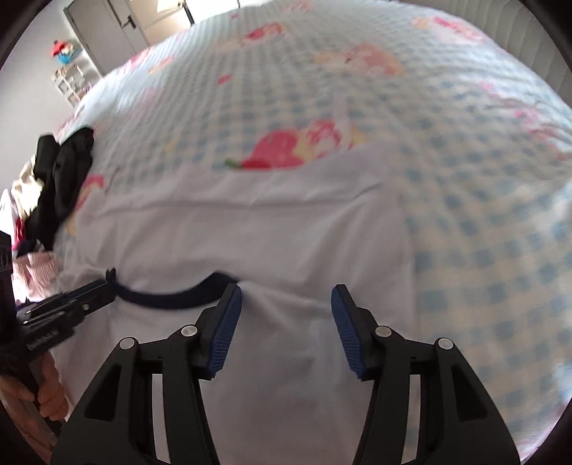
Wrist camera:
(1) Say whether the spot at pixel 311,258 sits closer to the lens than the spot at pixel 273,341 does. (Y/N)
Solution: N
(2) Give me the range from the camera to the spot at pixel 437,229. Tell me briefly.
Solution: 5.0 inches.
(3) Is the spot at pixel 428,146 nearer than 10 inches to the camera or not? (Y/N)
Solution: Y
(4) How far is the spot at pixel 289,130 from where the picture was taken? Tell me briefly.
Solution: Its depth is about 8.5 inches.
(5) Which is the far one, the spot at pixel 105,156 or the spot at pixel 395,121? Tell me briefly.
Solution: Looks like the spot at pixel 105,156.
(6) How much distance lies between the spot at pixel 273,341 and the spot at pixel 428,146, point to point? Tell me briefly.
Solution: That's roughly 8.6 inches.
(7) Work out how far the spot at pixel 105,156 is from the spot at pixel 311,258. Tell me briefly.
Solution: The distance is about 17.5 inches.
